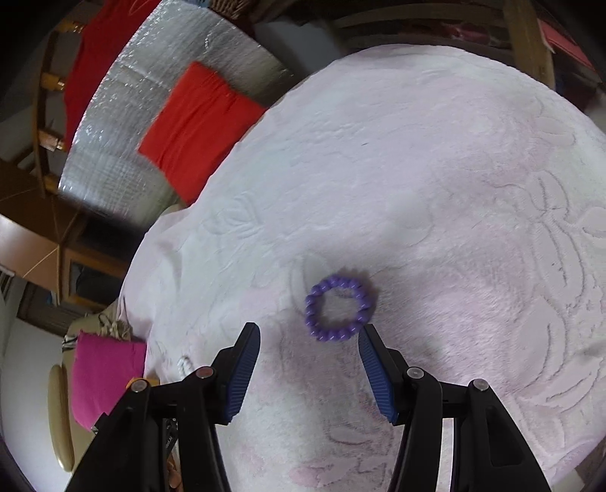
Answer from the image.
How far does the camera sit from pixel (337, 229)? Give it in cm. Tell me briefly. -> The distance between the lens and pixel (337, 229) is 21.0 centimetres.
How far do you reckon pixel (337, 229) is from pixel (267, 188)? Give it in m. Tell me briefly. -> Between pixel (337, 229) and pixel (267, 188), the distance is 0.150 metres.
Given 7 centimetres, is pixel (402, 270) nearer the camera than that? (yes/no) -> No
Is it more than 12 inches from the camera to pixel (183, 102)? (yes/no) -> Yes
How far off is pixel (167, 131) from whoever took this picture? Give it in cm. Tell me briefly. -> In camera coordinates, pixel (167, 131) has a depth of 61.5 centimetres.
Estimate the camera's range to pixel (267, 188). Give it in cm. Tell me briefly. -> In camera coordinates, pixel (267, 188) has a depth of 31.0 centimetres.
